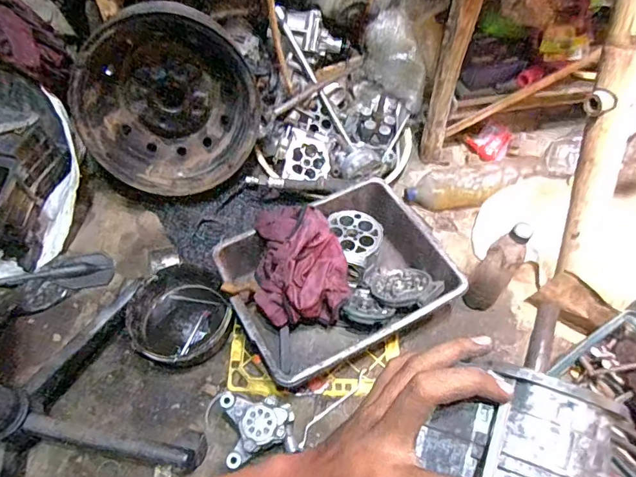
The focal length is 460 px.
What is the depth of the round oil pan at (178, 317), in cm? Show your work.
Endpoints: (125, 316), (232, 316)
Real size: about 21.1 cm
Size in the image = 232 - 125 = 107 px
Distance = focal length * real size / size in the image = 460 * 21.1 / 107 = 90.7 cm
